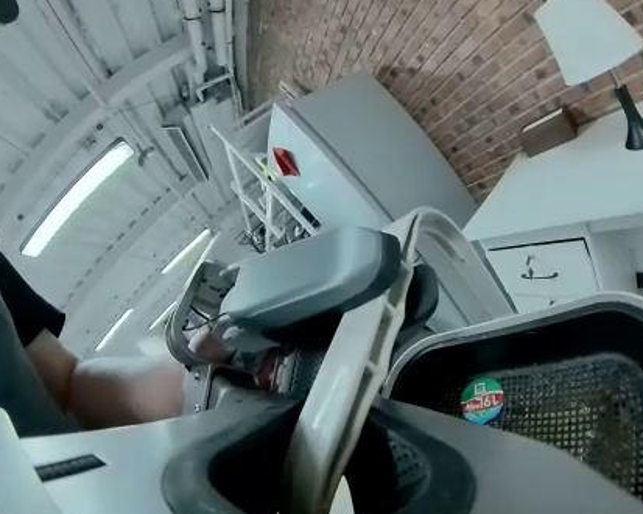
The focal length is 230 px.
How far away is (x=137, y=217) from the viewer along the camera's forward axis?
275.6 cm

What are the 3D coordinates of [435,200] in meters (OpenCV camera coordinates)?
(0.509, -0.260, 0.982)

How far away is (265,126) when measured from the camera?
5.044 feet

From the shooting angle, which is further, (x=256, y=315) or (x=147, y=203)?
(x=147, y=203)

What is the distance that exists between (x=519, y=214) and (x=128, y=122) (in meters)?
2.706

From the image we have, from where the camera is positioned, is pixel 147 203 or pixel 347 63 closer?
pixel 347 63

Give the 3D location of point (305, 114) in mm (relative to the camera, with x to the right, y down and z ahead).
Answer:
(-61, -568, 858)

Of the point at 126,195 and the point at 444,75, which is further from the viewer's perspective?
the point at 126,195

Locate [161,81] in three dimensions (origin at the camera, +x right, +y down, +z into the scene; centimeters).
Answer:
(-136.5, -152.9, 152.4)

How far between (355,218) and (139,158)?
187.2 cm

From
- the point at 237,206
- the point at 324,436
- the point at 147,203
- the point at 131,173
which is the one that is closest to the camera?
the point at 324,436

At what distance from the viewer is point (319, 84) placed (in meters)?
1.360

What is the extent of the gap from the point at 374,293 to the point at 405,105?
1336 mm

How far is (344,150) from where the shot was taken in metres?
0.883

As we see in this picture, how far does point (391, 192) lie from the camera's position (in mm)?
919

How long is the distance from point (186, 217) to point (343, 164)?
13.204 ft

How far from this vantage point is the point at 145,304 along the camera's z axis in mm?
4149

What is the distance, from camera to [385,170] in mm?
925

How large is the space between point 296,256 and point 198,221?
5.182 m

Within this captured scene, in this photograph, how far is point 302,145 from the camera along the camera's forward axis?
90.3 centimetres

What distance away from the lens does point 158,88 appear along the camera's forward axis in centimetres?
155.6

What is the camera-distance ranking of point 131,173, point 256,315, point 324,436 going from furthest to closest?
point 131,173 > point 256,315 > point 324,436

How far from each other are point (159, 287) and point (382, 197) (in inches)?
197.74
